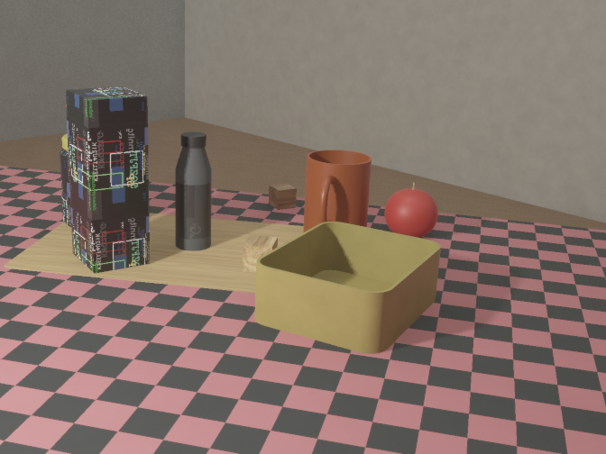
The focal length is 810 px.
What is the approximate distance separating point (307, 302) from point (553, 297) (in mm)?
301

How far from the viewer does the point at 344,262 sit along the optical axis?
0.919 meters

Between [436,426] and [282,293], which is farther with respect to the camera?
[282,293]

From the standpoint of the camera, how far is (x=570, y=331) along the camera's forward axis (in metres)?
0.807

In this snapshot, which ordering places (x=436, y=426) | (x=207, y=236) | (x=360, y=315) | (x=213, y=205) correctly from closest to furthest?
(x=436, y=426) → (x=360, y=315) → (x=207, y=236) → (x=213, y=205)

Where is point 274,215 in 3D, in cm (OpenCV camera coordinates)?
(-4.0, -1.6, 112.6)

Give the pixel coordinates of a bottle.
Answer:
(193, 194)

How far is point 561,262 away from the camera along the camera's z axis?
3.274 feet

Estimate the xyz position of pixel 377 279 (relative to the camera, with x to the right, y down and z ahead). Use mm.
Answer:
(83, 59, 905)

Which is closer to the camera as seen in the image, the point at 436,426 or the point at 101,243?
the point at 436,426

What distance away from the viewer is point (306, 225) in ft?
3.441

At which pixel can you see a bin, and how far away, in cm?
[353, 267], 91.5 cm

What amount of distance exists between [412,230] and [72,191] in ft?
1.385

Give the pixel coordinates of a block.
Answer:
(256, 249)

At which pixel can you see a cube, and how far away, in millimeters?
(282, 196), 1150 millimeters

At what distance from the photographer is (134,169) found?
881mm

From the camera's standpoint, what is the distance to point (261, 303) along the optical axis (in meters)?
0.780

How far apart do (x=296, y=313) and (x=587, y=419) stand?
26.8 cm

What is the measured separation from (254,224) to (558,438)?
1.816 ft

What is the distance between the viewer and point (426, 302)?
32.92 inches

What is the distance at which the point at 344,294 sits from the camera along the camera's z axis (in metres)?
0.731
